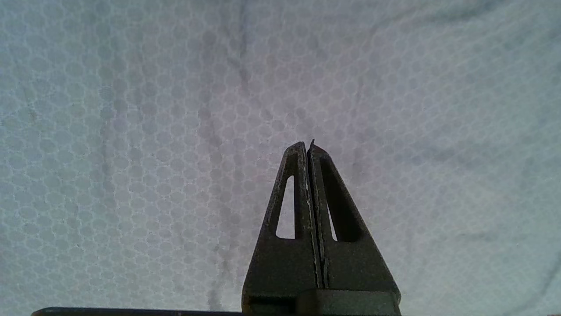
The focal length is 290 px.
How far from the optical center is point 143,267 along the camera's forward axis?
0.19 meters

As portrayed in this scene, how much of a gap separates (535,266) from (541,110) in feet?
0.43

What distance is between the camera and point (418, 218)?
0.20 m

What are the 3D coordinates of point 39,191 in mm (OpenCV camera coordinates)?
(-145, 18, 170)

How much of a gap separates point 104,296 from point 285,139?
0.547 ft

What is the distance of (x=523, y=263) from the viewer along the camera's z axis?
0.747 ft

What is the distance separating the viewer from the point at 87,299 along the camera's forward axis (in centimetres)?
19.7

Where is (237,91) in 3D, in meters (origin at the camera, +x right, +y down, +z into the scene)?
(-0.025, -0.041, 0.167)

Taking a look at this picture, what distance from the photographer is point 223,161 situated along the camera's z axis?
0.18 metres

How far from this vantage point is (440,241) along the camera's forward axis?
0.21 meters

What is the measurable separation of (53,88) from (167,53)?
0.225 ft

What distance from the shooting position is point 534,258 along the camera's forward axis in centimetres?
22.8

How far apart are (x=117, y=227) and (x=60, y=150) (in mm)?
57

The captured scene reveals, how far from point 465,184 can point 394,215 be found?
0.06 m

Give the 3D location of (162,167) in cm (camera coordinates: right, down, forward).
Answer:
(-7.3, 0.4, 17.5)

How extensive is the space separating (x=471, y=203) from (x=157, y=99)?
224 mm

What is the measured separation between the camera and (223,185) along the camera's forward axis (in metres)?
0.18

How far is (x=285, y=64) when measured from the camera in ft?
0.55
